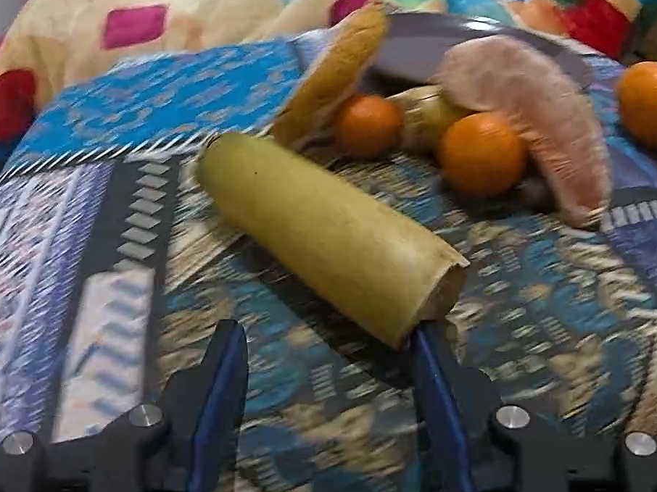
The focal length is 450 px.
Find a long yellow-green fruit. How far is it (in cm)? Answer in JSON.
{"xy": [373, 263], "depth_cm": 11.7}
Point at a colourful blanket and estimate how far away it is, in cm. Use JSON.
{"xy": [116, 4], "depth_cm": 54.1}
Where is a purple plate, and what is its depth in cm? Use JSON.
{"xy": [418, 40], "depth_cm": 33.3}
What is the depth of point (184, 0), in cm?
55.0
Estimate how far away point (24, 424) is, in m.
0.10
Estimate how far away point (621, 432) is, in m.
0.10
